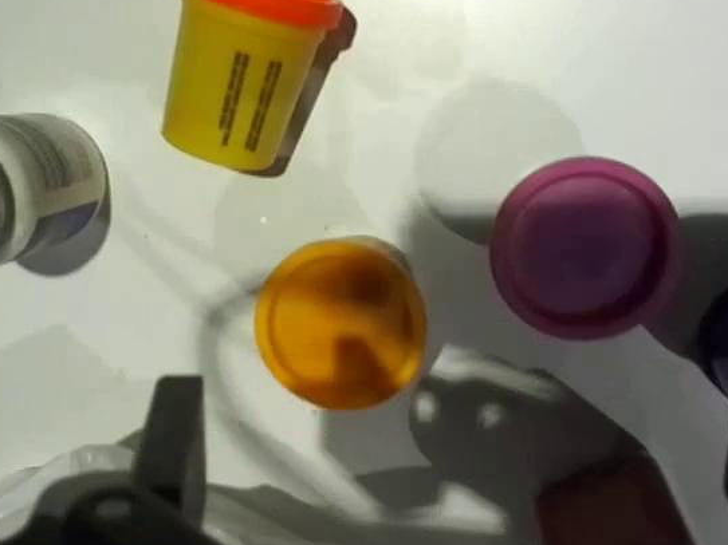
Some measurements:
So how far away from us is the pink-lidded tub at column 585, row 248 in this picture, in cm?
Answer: 28.6 centimeters
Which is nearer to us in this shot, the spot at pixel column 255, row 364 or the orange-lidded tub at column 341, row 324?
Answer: the orange-lidded tub at column 341, row 324
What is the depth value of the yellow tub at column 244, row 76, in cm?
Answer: 29.0 centimeters
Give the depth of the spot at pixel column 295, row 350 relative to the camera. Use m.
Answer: 0.292 meters
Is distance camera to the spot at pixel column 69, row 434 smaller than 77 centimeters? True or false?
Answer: true
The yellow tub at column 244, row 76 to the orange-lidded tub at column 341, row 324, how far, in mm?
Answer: 79 millimeters
